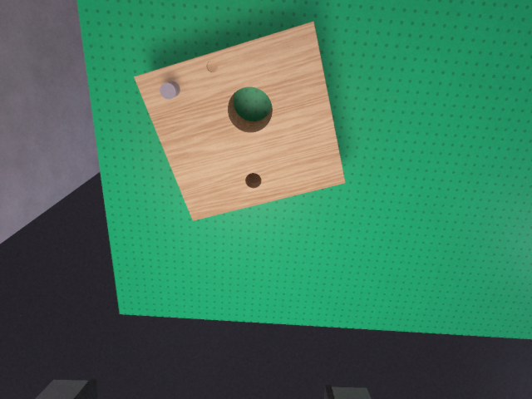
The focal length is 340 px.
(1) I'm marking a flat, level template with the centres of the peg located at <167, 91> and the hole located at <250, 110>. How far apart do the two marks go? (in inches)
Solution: 3.1 inches
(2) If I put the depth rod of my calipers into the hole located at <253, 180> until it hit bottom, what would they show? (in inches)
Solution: 1.2 inches
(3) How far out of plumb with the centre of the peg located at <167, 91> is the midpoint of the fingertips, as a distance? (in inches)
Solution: 3.9 inches
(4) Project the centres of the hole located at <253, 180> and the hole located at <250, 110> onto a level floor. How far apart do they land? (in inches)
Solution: 3.0 inches
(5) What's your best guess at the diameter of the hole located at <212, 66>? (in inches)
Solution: 0.4 inches
